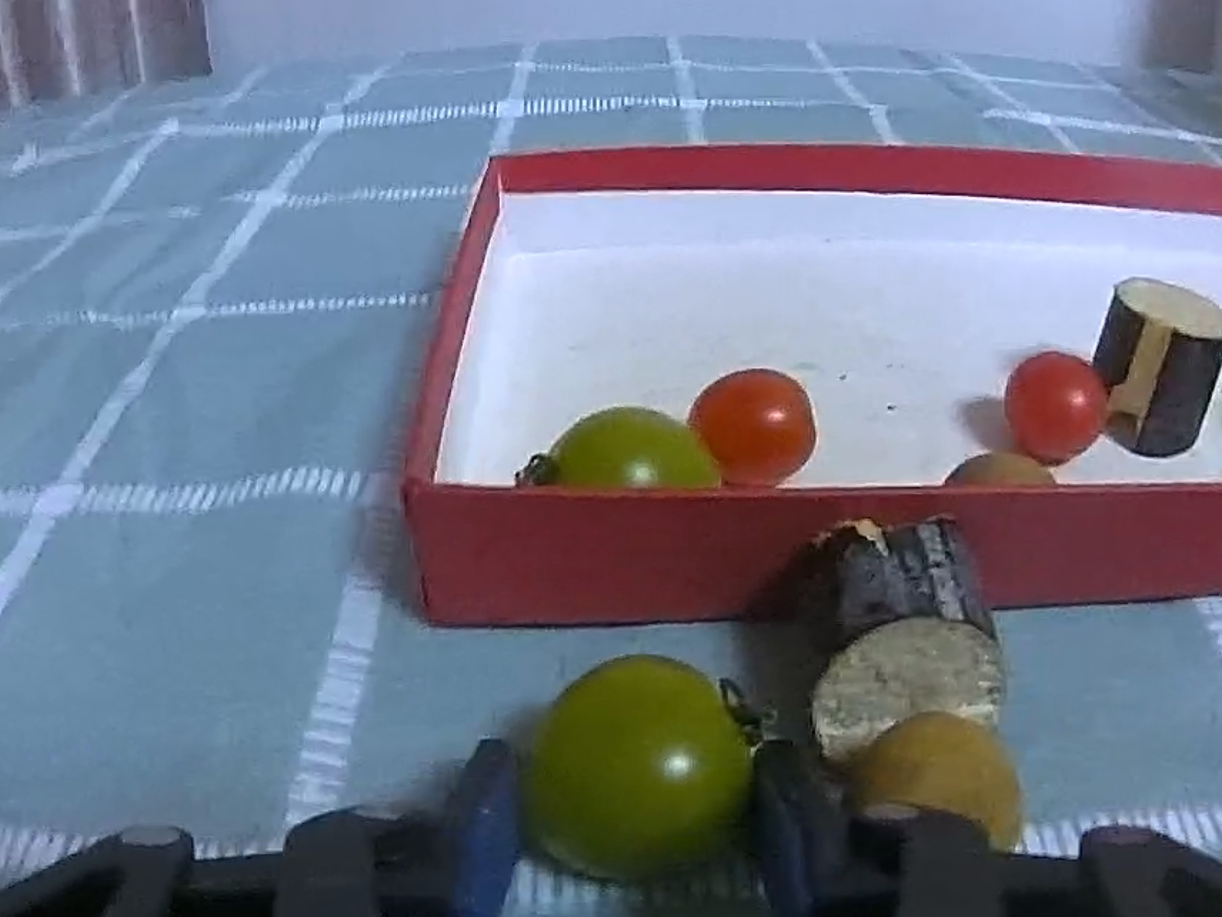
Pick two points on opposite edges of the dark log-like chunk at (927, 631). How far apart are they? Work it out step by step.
True span ≈ 2.9 cm
Opposite edges: (819, 645), (993, 623)
Span in pixels = √((993 − 819)² + (645 − 623)²) = 175 px
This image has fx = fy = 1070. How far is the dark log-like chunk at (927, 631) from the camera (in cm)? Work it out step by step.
Depth = focal length × true span ÷ span in pixels = 1070 × 2.9 ÷ 175 = 17.7 cm
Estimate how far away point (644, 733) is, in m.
0.139
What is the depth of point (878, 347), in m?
0.290
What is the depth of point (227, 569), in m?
0.218
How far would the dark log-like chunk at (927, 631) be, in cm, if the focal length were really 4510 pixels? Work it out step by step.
Depth = focal length × true span ÷ span in pixels = 4510 × 2.9 ÷ 175 = 74.7 cm
